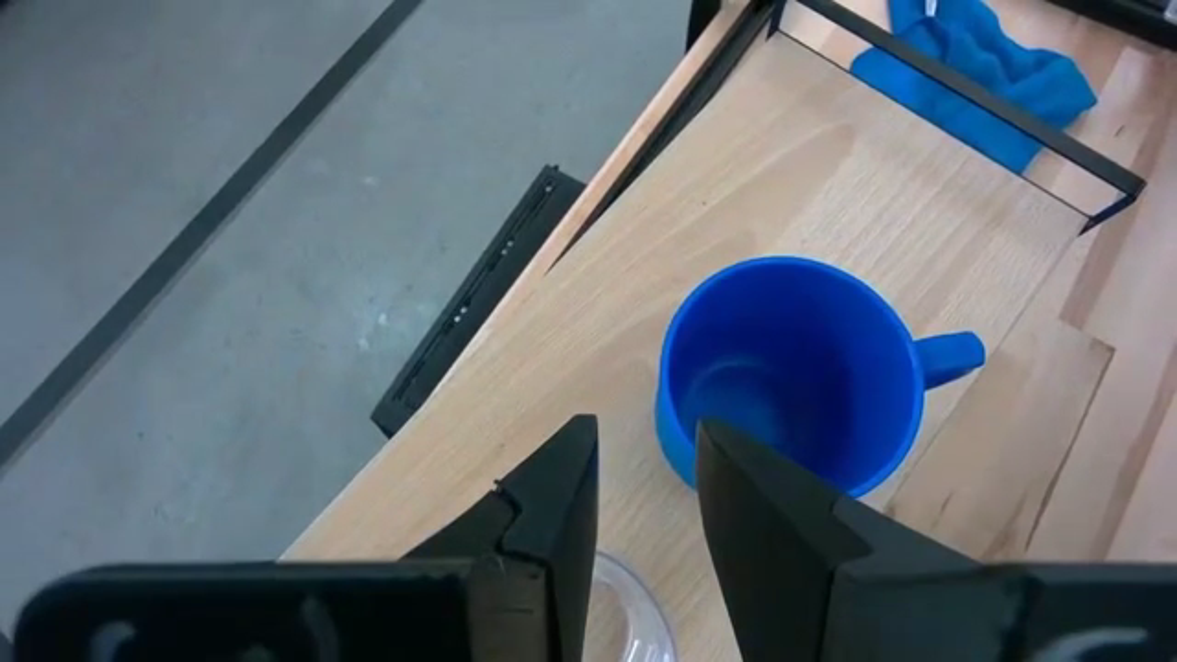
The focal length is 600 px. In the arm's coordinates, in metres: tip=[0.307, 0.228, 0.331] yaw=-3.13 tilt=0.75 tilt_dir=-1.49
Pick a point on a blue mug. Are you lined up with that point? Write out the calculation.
Blue mug: pixel (795, 361)
Spot straight below the gripper: (646, 534)
Error right in the image ≈ 0.068 m
Error up in the image ≈ 0.067 m
Image right, in the arm's axes = (cos(yaw), sin(yaw)) = (cos(-3.13), sin(-3.13)) = (-1.000, -0.012)
Image up, in the arm's axes = (-sin(yaw), cos(yaw)) = (0.012, -1.000)
Move = error right × image right + error up × image up = 0.068 × (-1.000, -0.012) + 0.067 × (0.012, -1.000) = (-0.067, -0.068) m
Goal = tip + move = (0.307, 0.228) + (-0.067, -0.068) = (0.240, 0.160) m
Distance to move = √((-0.067)² + (-0.068)²) = 0.095 m
Lined up (within 0.02 m)? 0.095 ≥ 0.02, so no
